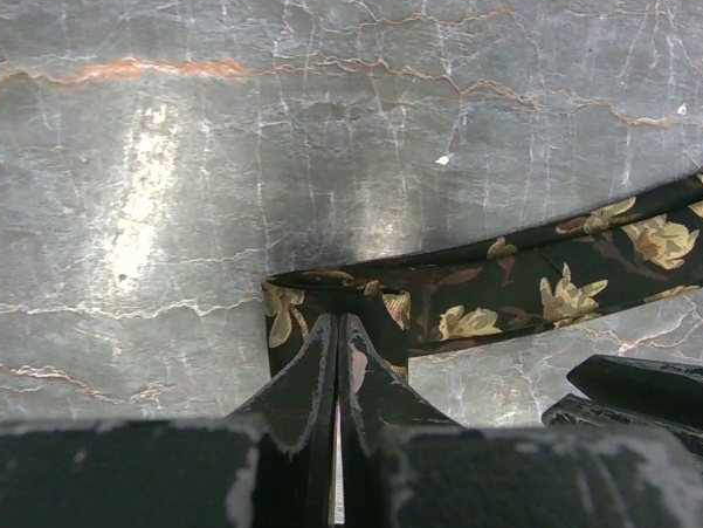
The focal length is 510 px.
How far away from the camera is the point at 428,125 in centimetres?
19.0

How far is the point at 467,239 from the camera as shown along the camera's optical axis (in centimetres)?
20.3

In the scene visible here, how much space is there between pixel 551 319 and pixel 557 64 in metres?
0.100

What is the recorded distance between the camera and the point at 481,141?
0.196 metres

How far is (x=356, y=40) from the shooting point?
0.586 feet

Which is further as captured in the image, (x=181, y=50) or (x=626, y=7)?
(x=626, y=7)

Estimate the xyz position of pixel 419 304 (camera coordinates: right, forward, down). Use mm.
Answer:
(25, 190, 15)

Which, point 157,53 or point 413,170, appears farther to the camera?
point 413,170

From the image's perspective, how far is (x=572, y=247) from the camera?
201 millimetres

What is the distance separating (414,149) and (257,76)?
0.063m

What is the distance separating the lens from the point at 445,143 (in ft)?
0.634

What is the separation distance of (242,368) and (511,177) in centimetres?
13.0

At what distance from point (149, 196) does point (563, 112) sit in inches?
6.32

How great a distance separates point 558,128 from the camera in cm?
20.1

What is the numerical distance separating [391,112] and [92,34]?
10.3 centimetres

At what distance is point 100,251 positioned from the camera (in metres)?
0.176

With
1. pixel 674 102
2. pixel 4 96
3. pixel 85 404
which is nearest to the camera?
pixel 4 96

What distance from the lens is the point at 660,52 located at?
0.666 feet

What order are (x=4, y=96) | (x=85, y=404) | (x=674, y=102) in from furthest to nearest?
(x=674, y=102)
(x=85, y=404)
(x=4, y=96)

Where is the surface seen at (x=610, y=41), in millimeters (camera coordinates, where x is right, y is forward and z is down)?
(101, 198, -87)

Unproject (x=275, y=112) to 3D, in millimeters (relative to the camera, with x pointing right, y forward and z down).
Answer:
(-27, 178, -53)

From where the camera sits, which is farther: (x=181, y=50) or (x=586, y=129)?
(x=586, y=129)
